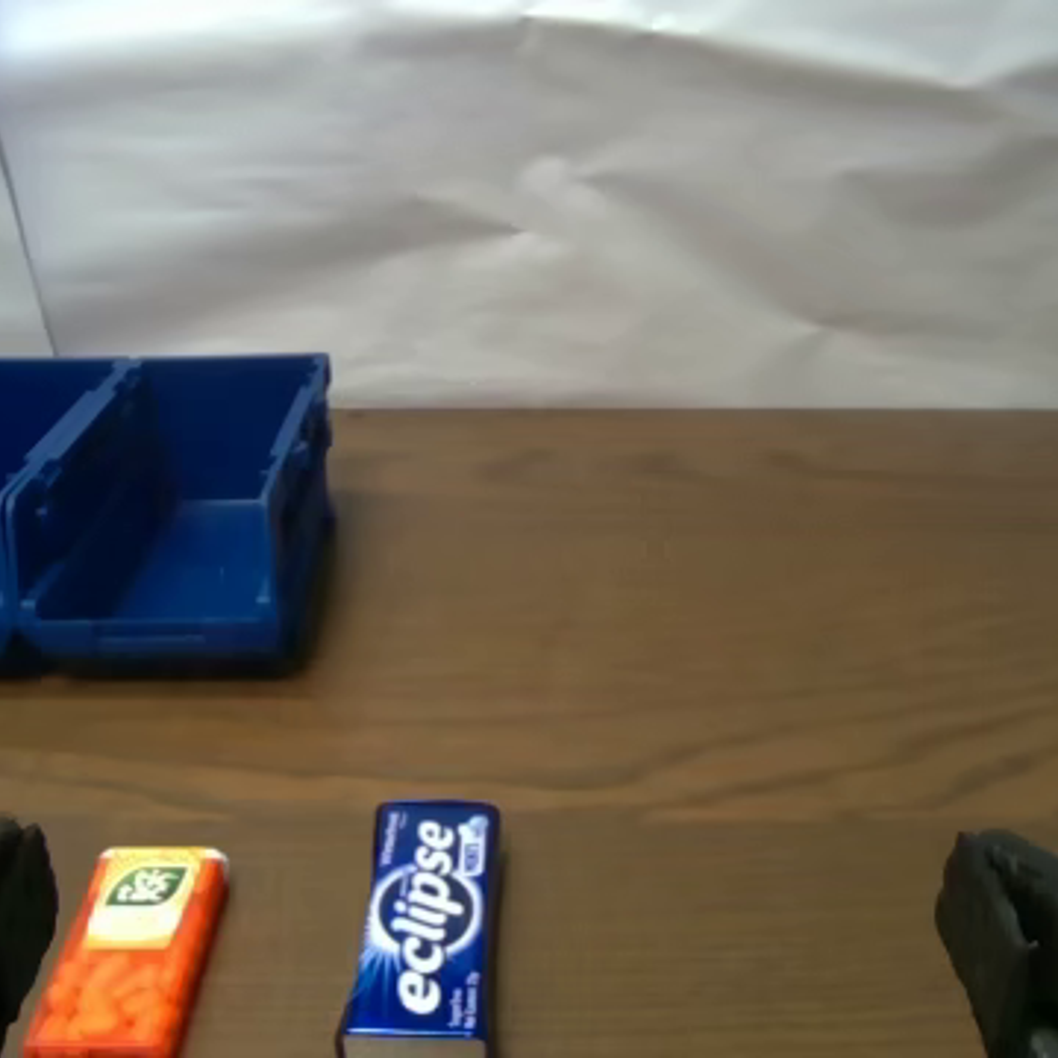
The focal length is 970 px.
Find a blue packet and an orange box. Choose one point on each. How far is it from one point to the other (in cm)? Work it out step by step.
Blue packet: at (415, 1015), depth ≈ 23.9 cm
Orange box: at (121, 983), depth ≈ 25.4 cm
Gap across the image ≈ 8.0 cm
Depth gap = 25.4 - 23.9 = 1.5 cm
Straight-line distance = √(gap across the image² + depth gap²) = √(8.0² + 1.5²) = 8.1 cm
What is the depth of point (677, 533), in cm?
48.6
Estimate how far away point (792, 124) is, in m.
0.533
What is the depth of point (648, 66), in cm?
51.7
